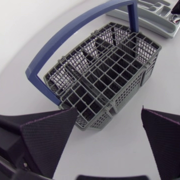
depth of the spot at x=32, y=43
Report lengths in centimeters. 59.0 cm
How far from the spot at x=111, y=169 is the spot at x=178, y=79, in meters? 0.344 m
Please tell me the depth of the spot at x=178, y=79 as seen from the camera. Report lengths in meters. 0.295 m
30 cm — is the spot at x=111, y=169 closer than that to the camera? yes
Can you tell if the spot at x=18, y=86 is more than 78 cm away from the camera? no
